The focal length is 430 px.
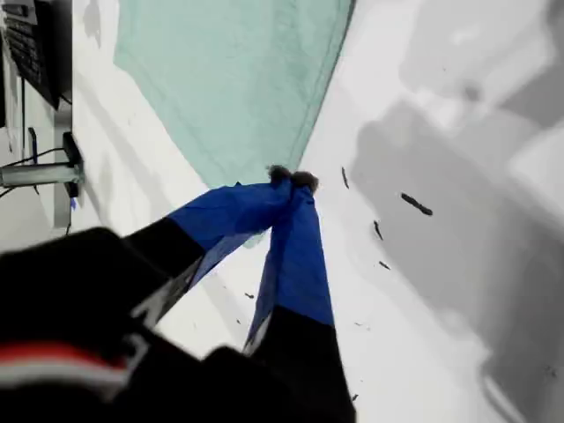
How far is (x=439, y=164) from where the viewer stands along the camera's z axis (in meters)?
0.180

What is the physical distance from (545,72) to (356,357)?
0.165m

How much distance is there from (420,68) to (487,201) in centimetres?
6.0

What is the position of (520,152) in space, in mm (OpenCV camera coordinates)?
(86, -21, 155)

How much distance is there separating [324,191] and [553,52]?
0.398ft

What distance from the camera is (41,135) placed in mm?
766

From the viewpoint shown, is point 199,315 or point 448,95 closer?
point 448,95

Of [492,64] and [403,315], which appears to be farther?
[403,315]

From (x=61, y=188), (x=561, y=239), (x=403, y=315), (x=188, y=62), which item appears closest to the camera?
(x=561, y=239)

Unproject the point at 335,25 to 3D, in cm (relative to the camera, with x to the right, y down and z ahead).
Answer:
(2.7, -8.9, 20.7)

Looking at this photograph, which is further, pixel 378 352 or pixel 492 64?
pixel 378 352

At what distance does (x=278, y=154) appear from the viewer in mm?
263

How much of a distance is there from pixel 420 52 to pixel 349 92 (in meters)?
0.041

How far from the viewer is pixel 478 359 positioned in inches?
7.23

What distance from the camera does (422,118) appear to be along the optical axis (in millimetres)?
182

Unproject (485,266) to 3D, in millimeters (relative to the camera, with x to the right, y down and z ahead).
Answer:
(82, 22, 174)

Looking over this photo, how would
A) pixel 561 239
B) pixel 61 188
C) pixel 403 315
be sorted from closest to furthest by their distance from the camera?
pixel 561 239
pixel 403 315
pixel 61 188

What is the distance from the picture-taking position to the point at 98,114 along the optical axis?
1.752ft

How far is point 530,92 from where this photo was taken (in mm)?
149

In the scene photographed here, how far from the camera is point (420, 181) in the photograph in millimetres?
189

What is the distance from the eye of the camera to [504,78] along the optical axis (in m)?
0.154

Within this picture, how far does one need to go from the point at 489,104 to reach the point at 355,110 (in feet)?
0.209
